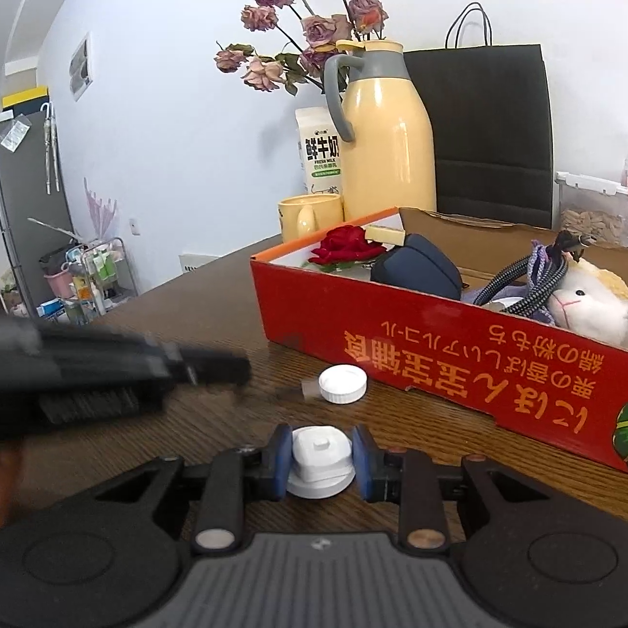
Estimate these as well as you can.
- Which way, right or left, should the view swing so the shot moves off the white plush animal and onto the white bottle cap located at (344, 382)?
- Left
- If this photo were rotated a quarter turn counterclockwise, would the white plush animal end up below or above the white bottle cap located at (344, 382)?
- Above
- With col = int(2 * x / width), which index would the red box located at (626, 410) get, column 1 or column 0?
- Column 1
